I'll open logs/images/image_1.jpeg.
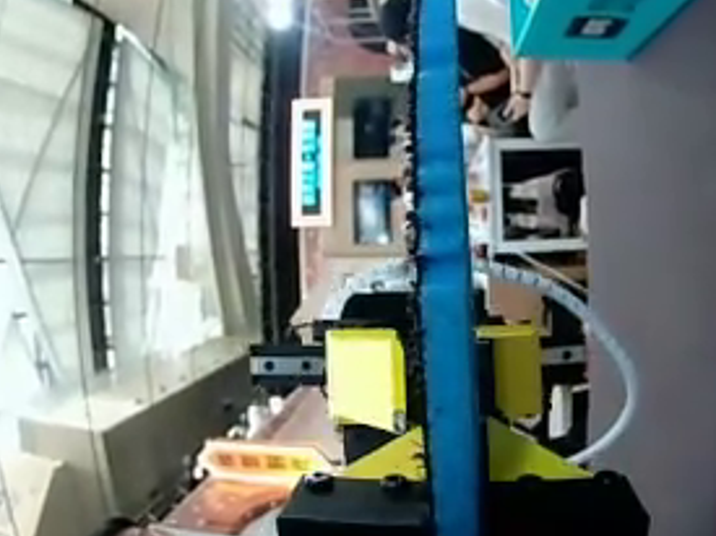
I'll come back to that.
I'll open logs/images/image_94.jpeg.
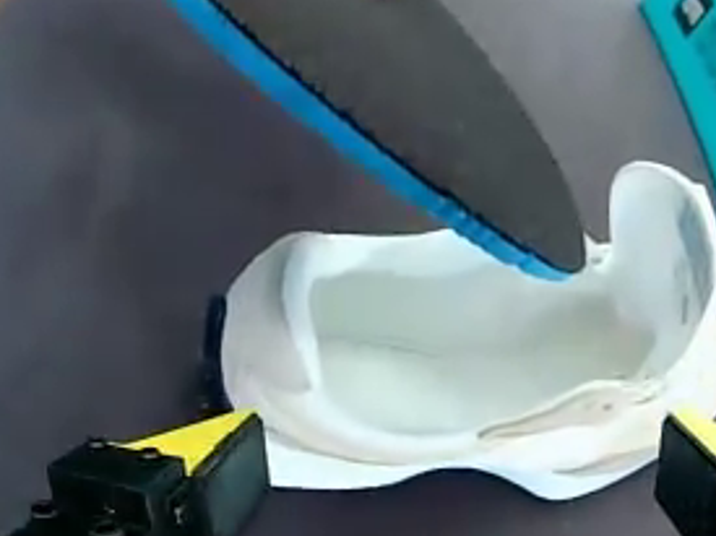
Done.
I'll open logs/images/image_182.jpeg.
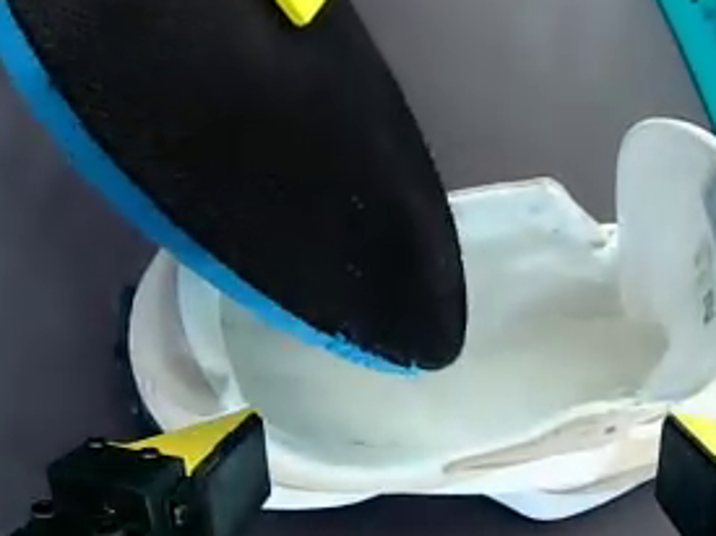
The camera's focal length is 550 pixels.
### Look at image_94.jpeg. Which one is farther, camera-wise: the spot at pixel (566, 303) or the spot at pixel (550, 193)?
The spot at pixel (566, 303).

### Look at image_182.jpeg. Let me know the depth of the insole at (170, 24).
0.2ft.

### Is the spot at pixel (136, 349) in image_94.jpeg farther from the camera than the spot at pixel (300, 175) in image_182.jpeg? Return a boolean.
True

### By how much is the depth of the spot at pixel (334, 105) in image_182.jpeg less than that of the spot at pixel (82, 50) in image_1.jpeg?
19.5ft.

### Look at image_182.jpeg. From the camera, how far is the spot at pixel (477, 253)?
0.6ft.

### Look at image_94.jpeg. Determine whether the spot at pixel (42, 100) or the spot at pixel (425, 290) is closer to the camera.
The spot at pixel (425, 290).

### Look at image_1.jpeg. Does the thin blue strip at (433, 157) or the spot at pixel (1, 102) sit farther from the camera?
The spot at pixel (1, 102).

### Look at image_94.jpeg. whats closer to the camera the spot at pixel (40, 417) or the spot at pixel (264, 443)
The spot at pixel (264, 443).

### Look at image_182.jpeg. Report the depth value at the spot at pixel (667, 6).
1.5ft.

